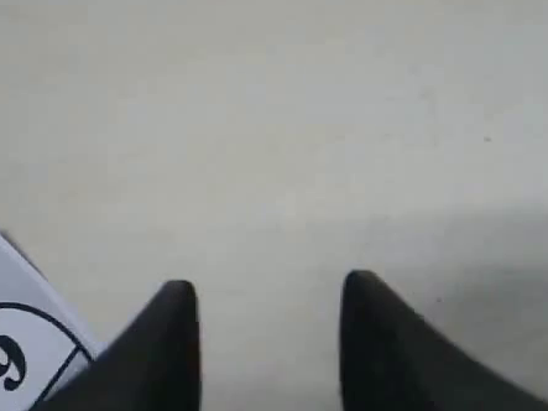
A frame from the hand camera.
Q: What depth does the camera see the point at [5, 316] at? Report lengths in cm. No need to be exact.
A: 26 cm
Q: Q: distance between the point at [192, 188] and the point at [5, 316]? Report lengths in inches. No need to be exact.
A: 4 in
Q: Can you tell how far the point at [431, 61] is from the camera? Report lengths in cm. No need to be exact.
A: 20 cm
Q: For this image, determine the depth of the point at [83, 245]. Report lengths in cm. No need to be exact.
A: 25 cm
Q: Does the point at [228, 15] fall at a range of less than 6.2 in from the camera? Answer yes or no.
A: No
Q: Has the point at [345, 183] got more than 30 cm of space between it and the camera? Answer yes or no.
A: No
